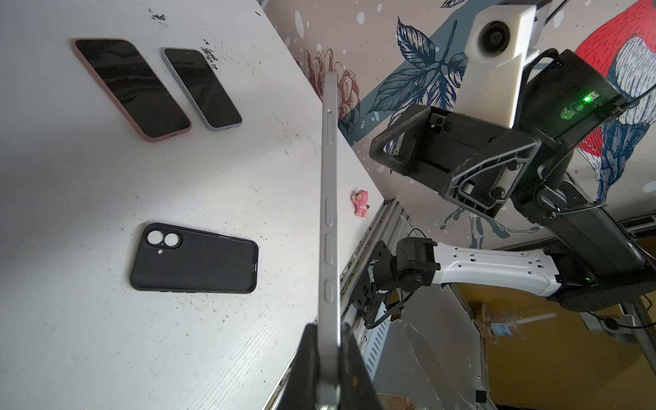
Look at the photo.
<question>Check if the surface at column 146, row 330 is closer to camera than the surface at column 227, row 107. True or false?</question>
<answer>True</answer>
<question>Check if the surface at column 499, row 48 is closer to camera than the surface at column 357, row 322. True or false?</question>
<answer>True</answer>
<question>Check if the surface at column 139, row 382 is closer to camera than the surface at column 288, row 99. True or false?</question>
<answer>True</answer>
<question>Give the depth of the surface at column 495, row 187 relative to the camera. Use a full sentence.</question>
<answer>Seen from the camera, the surface at column 495, row 187 lies at a depth of 18.5 cm.</answer>
